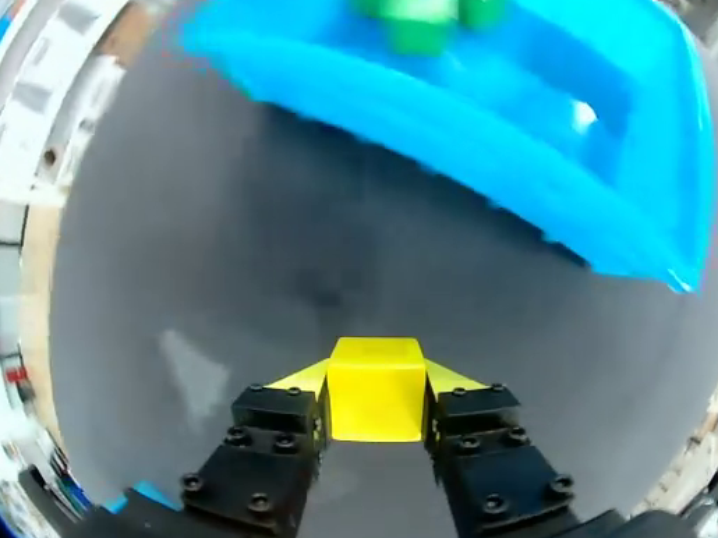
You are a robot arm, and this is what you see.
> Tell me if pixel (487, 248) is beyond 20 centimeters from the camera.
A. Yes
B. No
B
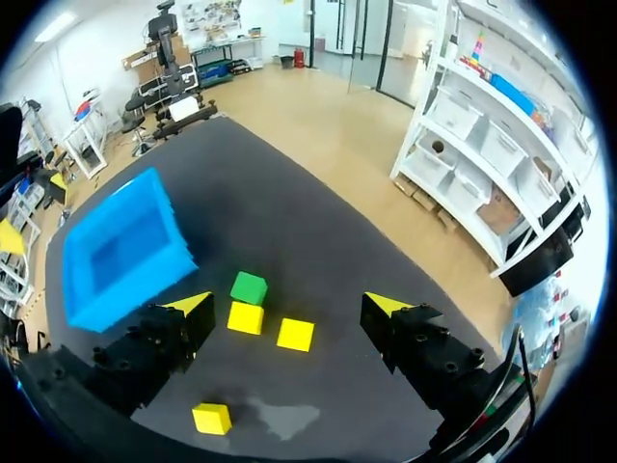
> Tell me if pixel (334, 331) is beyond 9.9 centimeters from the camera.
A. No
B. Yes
B
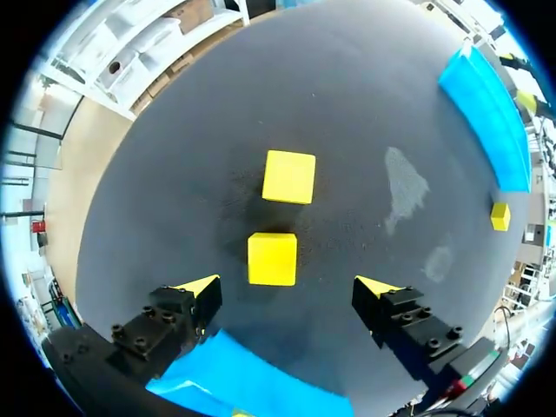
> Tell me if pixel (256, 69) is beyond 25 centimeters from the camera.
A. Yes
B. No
B
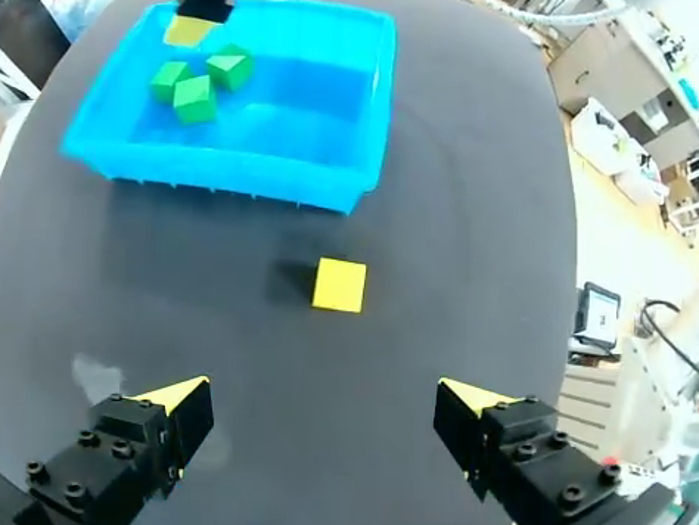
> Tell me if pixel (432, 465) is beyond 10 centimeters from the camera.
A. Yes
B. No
A
